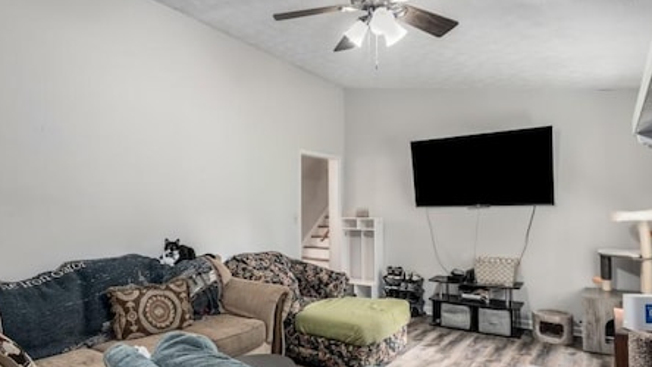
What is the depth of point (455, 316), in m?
4.902
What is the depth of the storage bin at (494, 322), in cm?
466.8
